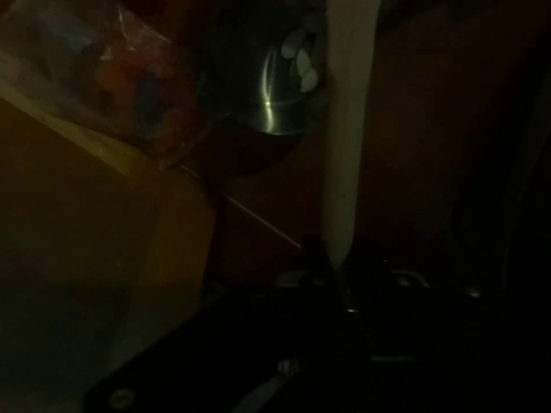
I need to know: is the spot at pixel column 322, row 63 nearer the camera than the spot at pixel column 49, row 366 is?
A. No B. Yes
A
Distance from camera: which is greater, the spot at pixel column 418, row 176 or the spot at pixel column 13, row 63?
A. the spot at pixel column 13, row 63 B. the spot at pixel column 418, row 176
B
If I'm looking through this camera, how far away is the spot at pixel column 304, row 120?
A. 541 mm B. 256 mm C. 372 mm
B
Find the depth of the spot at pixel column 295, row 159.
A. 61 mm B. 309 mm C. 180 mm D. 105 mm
B
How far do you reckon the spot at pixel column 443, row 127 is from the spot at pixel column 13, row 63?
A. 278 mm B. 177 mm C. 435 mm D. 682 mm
A
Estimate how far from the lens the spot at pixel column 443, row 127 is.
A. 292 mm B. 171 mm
A
